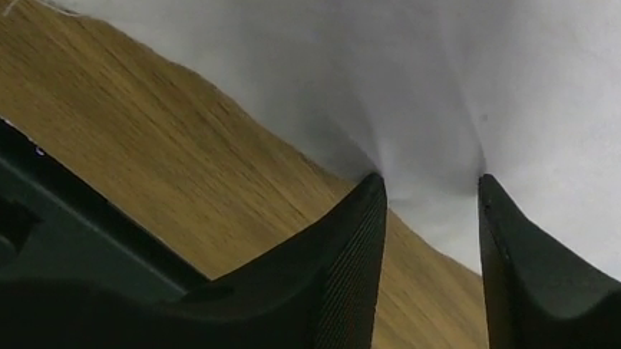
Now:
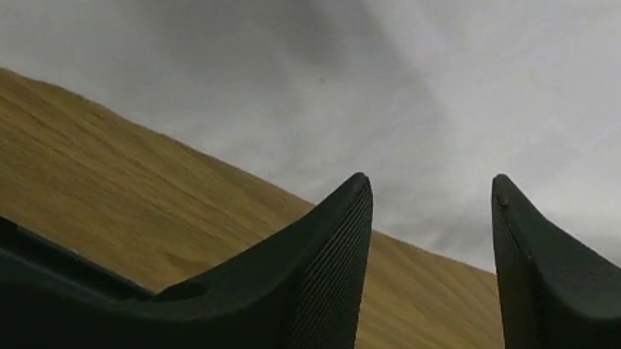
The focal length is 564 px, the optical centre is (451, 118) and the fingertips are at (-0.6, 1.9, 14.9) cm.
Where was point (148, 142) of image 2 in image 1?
[269, 147]
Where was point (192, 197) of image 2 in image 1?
[300, 213]
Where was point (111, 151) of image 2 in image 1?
[225, 147]
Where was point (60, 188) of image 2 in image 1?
[165, 176]
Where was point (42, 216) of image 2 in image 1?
[138, 199]
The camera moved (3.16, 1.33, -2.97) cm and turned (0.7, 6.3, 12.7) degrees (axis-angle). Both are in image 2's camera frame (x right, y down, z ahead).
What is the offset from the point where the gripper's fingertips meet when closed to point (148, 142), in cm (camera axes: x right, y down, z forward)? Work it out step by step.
In image 1: (269, 147)
Lens distortion: small
Without the rotation = (269, 147) rotated by (-0.7, -6.3, -12.7) degrees = (210, 203)
Shift in x = 210 - 148 = 62 px
Pixels from centre = 210 - 451 = -241 px
Depth = (focal length · move right - pixels from centre · move ahead) / shift = (564 · 3.16 - (-241) · (-2.97)) / 62 = (1782.24 - 715.77) / 62 = 1066.47 / 62 = 17.2 cm
Right of the camera = (x - centre x) · depth / focal length = (148 - 451) · 17.2 / 564 = -9.2 cm
Down from the camera = (y - centre y) · depth / focal length = (142 - 118) · 17.2 / 564 = 0.7 cm
From the fingertips = (right, down, depth) - fingertips = (-9.2, 0.7, 17.2) - (-0.6, 1.9, 14.9) = (-8.6, -1.2, 2.3) cm
Between the fingers? no
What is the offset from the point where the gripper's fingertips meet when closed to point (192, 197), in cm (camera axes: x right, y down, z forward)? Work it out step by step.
In image 1: (300, 213)
Lens distortion: small
Without the rotation = (300, 213) rotated by (-0.7, -6.3, -12.7) degrees = (258, 262)
Shift in x = 258 - 192 = 66 px
Pixels from centre = 258 - 451 = -193 px
Depth = (focal length · move right - pixels from centre · move ahead) / shift = (564 · 3.16 - (-193) · (-2.97)) / 66 = (1782.24 - 573.21) / 66 = 1209.03 / 66 = 18.3 cm
Right of the camera = (x - centre x) · depth / focal length = (192 - 451) · 18.3 / 564 = -8.4 cm
Down from the camera = (y - centre y) · depth / focal length = (197 - 118) · 18.3 / 564 = 2.6 cm
From the fingertips = (right, down, depth) - fingertips = (-8.4, 2.6, 18.3) - (-0.6, 1.9, 14.9) = (-7.8, 0.7, 3.4) cm
Between the fingers? no
